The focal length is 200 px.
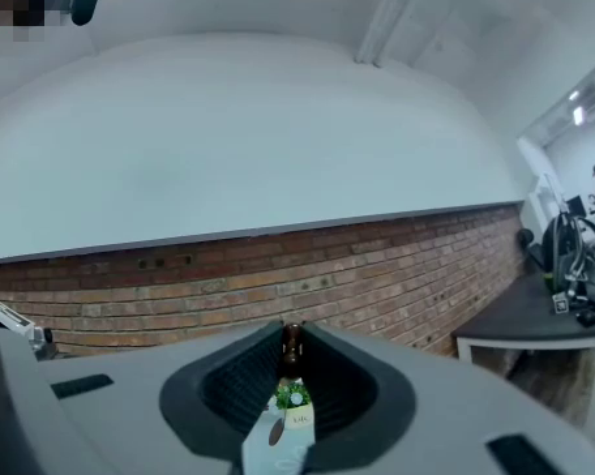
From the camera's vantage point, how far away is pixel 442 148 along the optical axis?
1101mm

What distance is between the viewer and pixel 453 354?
0.84m

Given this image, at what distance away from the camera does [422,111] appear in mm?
1196

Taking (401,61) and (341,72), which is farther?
(401,61)

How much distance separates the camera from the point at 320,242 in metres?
0.86

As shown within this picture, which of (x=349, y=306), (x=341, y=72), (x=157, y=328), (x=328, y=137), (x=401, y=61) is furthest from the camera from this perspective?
(x=401, y=61)

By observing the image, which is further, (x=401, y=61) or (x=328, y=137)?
(x=401, y=61)

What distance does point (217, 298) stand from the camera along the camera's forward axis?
27.45 inches

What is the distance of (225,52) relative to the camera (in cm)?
93.9

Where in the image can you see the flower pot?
(296, 420)

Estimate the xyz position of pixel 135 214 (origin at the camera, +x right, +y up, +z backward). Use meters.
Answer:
(-0.580, 0.077, -0.576)

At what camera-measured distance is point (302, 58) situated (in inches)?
42.37

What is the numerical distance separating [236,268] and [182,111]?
30.52 inches

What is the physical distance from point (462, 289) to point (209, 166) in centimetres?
148.1

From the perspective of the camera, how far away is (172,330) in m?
0.62

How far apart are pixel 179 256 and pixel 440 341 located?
1311 millimetres

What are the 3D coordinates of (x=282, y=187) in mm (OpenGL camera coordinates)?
(-57, 192, -734)

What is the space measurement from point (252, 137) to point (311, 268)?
612 millimetres
